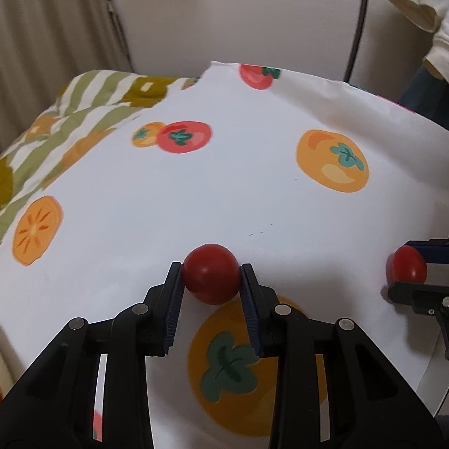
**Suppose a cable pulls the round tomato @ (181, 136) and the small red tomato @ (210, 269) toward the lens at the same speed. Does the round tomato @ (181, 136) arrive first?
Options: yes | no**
no

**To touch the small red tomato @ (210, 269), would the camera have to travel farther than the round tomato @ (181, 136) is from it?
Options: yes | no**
no

